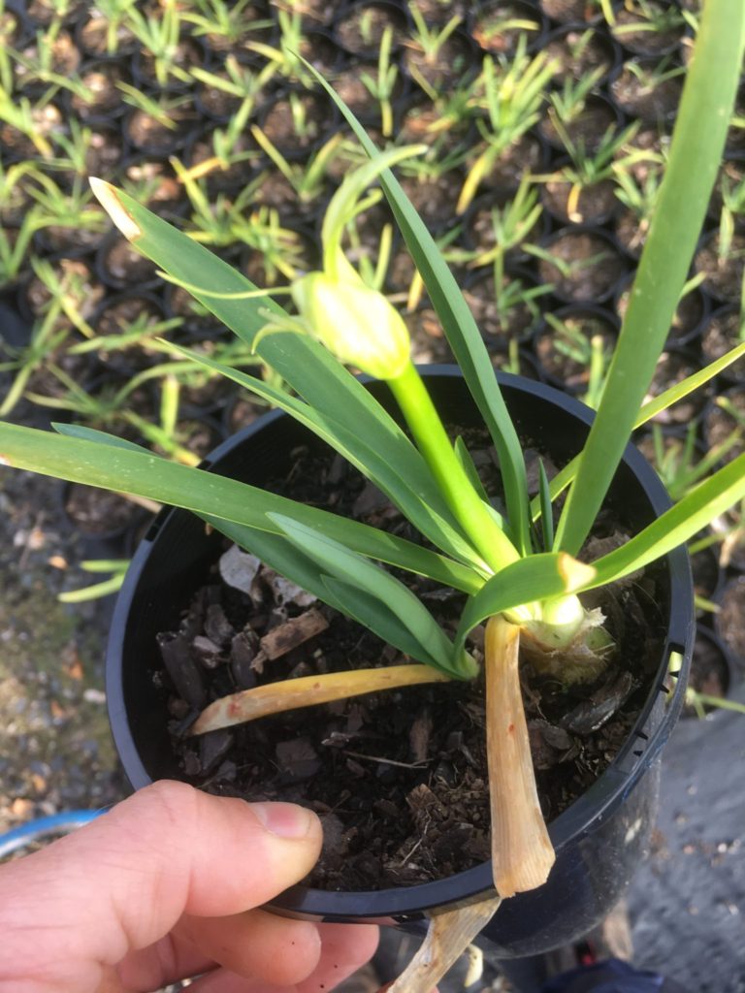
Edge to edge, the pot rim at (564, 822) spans 13.3cm.
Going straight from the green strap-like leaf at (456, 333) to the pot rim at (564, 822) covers 11.3cm.
